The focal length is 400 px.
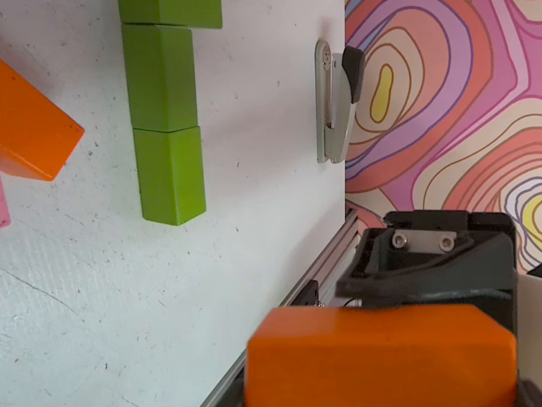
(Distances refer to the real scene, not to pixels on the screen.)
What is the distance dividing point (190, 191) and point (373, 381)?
0.232m

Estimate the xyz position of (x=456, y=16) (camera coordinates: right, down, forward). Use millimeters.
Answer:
(280, -270, 557)

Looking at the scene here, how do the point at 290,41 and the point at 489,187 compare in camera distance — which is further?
the point at 489,187

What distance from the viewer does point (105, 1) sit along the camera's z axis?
265 millimetres

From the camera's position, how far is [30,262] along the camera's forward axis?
0.256m

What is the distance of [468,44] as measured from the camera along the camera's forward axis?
560mm

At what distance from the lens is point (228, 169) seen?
1.285 ft

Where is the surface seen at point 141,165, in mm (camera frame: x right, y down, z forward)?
(-82, -25, 301)

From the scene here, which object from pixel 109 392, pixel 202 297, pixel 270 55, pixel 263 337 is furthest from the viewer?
pixel 270 55

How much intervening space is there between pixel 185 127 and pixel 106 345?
0.143 meters

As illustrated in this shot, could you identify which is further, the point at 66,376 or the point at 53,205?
the point at 66,376

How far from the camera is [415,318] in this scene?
0.105 m

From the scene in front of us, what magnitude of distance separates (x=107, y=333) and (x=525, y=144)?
583 mm

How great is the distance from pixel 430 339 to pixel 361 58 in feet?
1.490

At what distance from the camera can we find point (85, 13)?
256 millimetres

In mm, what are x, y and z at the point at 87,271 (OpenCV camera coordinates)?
(-105, 37, 285)

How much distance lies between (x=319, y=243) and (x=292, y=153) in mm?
172

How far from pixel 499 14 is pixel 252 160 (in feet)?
1.396

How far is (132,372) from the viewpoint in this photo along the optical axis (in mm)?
331

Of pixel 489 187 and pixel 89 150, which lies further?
pixel 489 187

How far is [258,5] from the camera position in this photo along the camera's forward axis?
39.2 centimetres

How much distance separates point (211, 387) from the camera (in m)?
0.420

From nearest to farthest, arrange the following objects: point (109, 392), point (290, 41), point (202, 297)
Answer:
point (109, 392), point (202, 297), point (290, 41)
